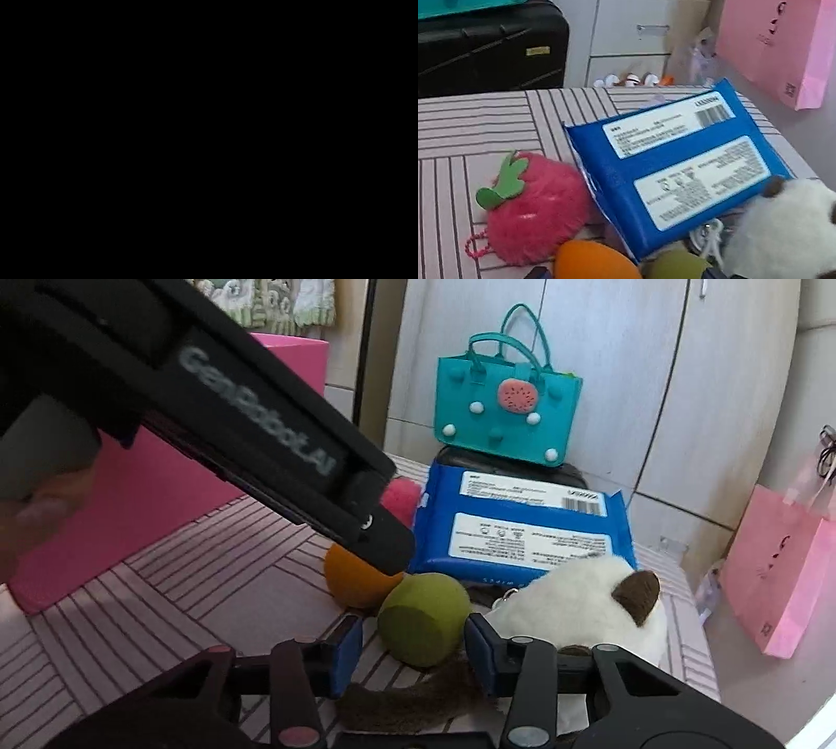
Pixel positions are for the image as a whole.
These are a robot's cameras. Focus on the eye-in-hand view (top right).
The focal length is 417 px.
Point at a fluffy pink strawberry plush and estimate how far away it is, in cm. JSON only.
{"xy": [538, 215], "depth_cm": 20.4}
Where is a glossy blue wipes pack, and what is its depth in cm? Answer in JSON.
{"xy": [676, 170], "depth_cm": 23.0}
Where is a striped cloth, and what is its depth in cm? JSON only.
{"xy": [427, 193], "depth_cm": 23.8}
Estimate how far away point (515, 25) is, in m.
0.72
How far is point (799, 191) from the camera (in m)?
0.20
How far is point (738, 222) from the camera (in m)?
0.22
